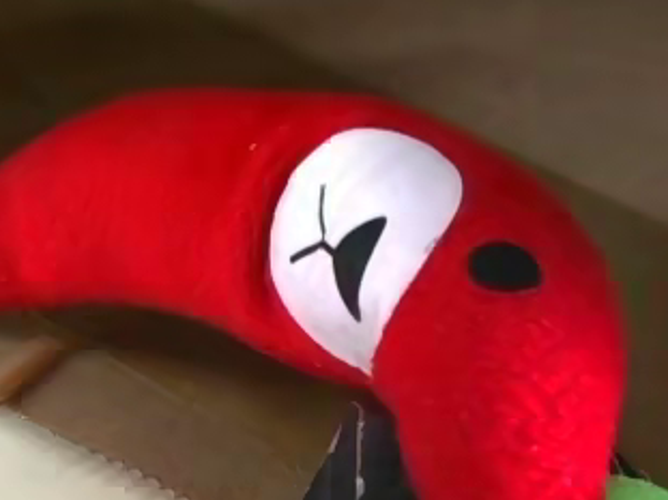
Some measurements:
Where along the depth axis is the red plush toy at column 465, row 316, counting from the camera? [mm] about 72 mm
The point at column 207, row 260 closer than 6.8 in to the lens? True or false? true
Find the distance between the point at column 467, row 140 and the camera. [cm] about 10.2 cm
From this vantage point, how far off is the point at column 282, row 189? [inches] about 4.0 in
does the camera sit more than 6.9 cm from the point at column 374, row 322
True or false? true
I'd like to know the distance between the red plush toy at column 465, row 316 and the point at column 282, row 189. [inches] about 1.5 in
